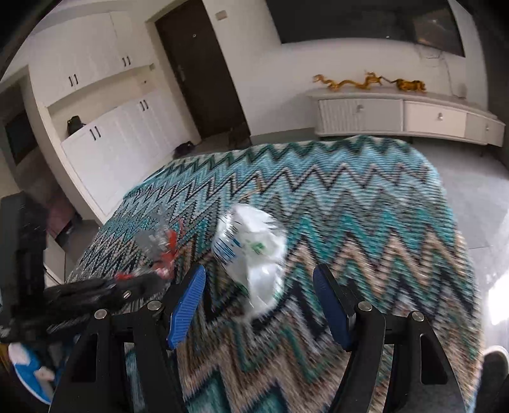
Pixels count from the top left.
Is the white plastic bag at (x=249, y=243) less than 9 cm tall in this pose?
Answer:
Yes
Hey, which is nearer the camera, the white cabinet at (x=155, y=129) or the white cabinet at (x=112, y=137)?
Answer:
The white cabinet at (x=112, y=137)
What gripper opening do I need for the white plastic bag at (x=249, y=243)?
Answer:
5.0 cm
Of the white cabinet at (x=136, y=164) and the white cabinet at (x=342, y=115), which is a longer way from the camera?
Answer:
The white cabinet at (x=136, y=164)
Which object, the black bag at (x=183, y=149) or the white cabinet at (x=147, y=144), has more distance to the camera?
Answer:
The black bag
